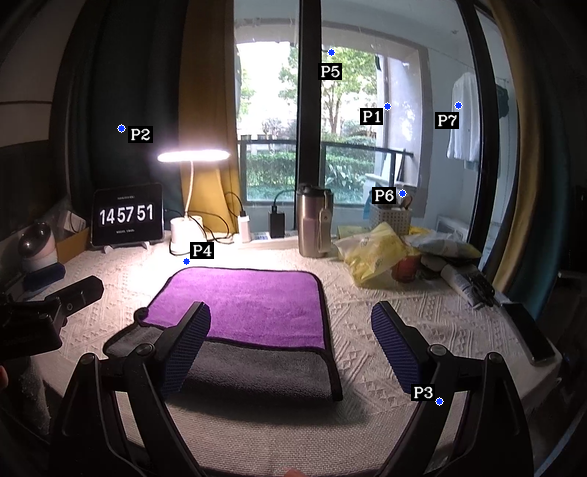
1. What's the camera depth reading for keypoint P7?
123 cm.
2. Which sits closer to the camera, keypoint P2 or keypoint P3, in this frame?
Keypoint P3.
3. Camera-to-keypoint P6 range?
208 cm.
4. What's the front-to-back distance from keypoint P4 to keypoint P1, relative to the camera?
176 cm.
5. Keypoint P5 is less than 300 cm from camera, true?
Yes.
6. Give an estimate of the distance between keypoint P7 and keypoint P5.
145 cm.
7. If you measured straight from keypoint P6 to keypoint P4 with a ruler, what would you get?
217 cm.
